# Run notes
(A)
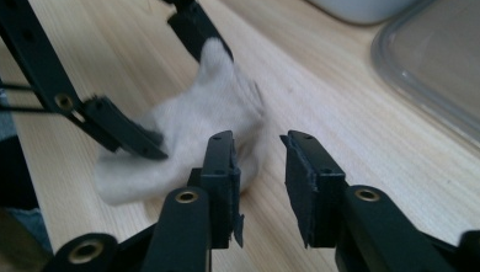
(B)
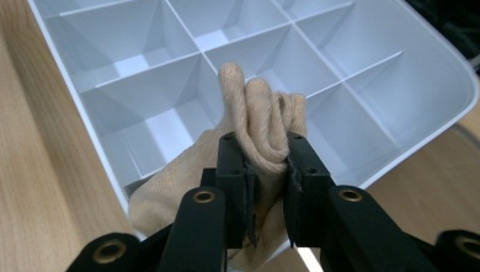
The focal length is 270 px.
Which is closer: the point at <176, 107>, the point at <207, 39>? The point at <176, 107>.
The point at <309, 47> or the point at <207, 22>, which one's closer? The point at <309, 47>.
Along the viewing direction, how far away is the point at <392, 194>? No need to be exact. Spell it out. Twenty-two centimetres.
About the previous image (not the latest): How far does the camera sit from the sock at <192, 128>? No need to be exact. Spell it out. Eleven centimetres.
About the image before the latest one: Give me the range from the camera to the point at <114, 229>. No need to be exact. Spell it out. Fourteen centimetres.
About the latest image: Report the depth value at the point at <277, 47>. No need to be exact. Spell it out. Twenty-three centimetres.
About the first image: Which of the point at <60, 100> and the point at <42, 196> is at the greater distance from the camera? The point at <42, 196>.
